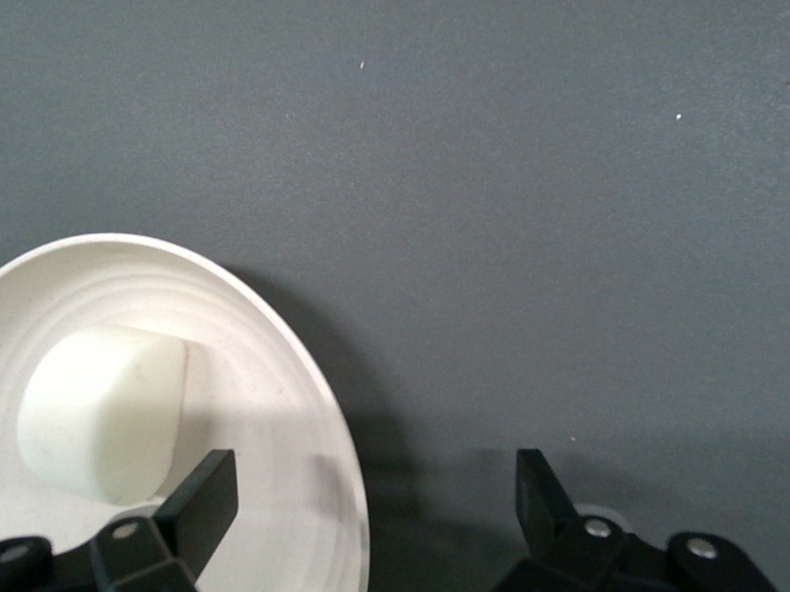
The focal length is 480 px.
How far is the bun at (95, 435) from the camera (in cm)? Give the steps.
True size ≈ 5.5 cm
Edges: (84, 495), (115, 329)
Apparent size = √((115 - 84)² + (495 - 329)²) = 169 px
Depth = focal length × true size / apparent size = 480 × 5.5 / 169 = 15.6 cm
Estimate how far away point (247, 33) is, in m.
0.184
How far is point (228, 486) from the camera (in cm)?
14.8
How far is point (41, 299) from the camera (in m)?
0.187
